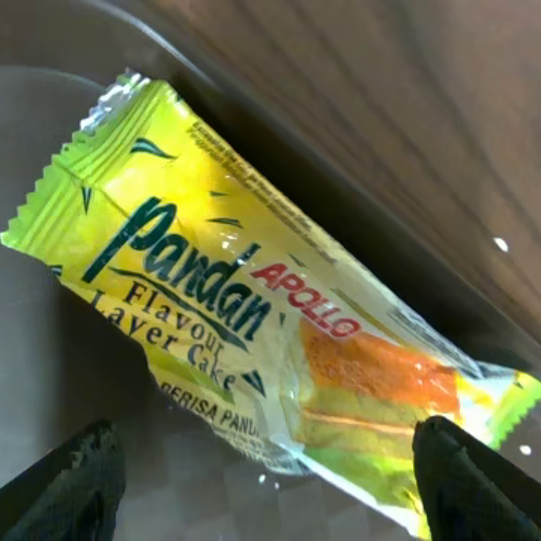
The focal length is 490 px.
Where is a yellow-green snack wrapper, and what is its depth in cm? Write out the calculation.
Pixel: (293, 352)
Opposite edges: (190, 410), (328, 237)
Apparent size = √((328 − 190)² + (410 − 237)²) = 221 px
Actual size ≈ 5.0 cm
Distance = focal length × actual size ÷ apparent size = 490 × 5.0 ÷ 221 = 11.1 cm
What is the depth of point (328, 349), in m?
0.124
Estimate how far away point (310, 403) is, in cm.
12.3
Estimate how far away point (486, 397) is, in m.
0.132
